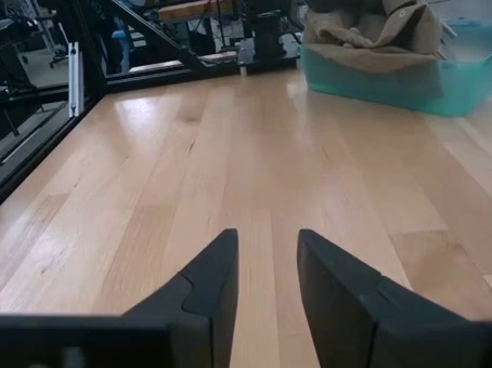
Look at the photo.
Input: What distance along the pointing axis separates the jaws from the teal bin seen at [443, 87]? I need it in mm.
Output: Looks like 334 millimetres.
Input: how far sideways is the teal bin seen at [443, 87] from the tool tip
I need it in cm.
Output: 23.7 centimetres to the right, more or less.
